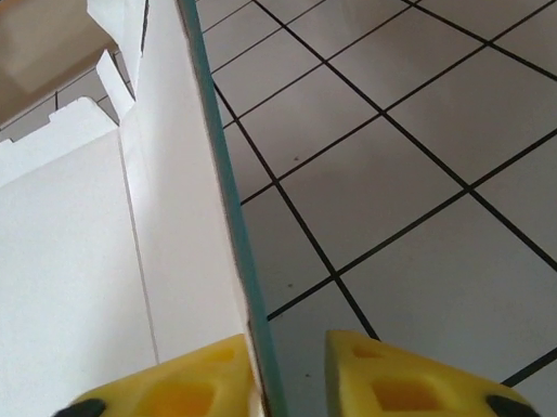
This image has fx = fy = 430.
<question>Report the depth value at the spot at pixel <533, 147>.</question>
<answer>26.6 centimetres</answer>
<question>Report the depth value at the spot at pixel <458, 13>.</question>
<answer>36.4 centimetres</answer>
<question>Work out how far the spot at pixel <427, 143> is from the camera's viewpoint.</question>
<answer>29.9 centimetres</answer>
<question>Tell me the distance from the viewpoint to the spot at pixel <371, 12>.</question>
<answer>41.7 centimetres</answer>
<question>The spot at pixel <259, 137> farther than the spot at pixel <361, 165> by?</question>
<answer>6.5 centimetres</answer>
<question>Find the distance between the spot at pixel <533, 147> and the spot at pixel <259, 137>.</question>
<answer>21.1 centimetres</answer>
